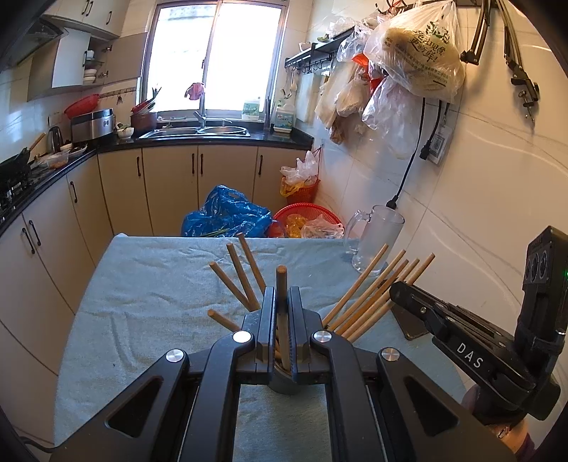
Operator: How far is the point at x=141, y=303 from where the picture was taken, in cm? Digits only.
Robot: 31.6
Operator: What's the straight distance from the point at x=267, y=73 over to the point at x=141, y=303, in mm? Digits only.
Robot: 1895
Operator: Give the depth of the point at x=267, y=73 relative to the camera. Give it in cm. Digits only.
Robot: 147.1
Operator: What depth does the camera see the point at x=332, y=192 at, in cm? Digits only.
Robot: 108.5
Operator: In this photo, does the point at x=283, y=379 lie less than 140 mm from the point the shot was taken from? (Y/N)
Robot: N
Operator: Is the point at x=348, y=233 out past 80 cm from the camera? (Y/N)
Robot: N
